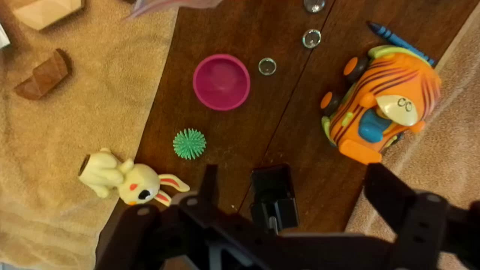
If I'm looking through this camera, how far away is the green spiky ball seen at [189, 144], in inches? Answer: 13.1 in
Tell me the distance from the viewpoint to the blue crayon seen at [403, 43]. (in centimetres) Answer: 28.3 cm
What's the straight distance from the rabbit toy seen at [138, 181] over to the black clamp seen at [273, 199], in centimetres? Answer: 17.0 cm
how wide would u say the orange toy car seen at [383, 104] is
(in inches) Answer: 3.1 in
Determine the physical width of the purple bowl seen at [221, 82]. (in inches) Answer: 2.4 in
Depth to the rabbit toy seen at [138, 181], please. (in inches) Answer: 13.7 in
